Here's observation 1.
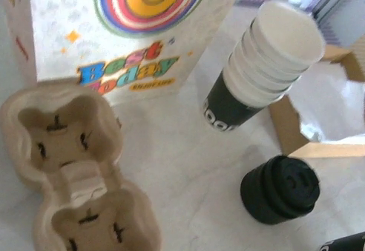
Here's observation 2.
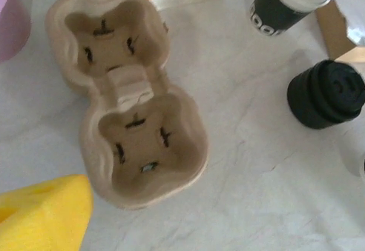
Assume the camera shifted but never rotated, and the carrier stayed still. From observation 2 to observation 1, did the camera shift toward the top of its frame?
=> yes
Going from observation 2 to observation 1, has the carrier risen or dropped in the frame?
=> dropped
